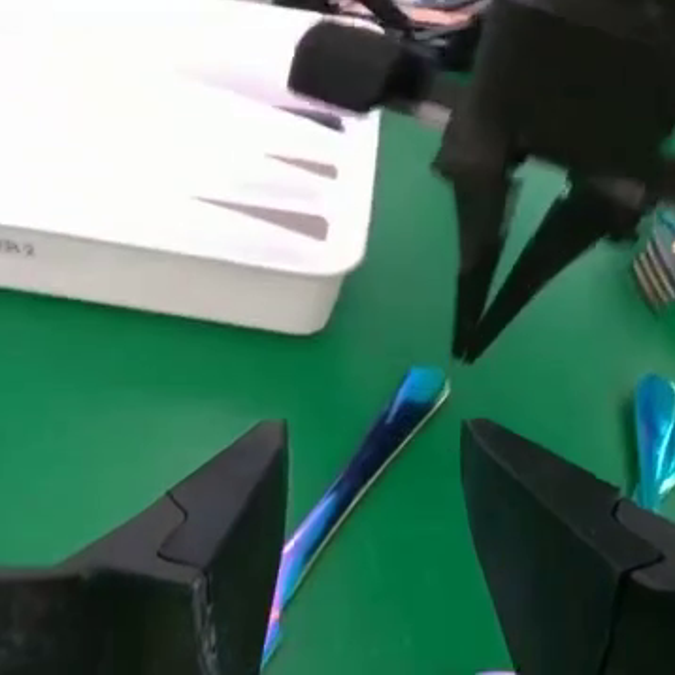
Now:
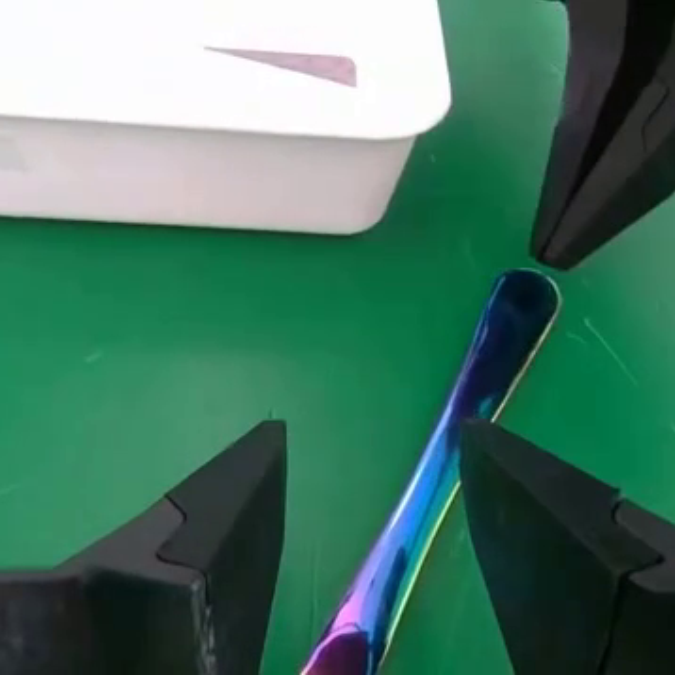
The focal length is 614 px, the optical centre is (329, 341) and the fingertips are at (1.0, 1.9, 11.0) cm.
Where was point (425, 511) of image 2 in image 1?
[326, 527]
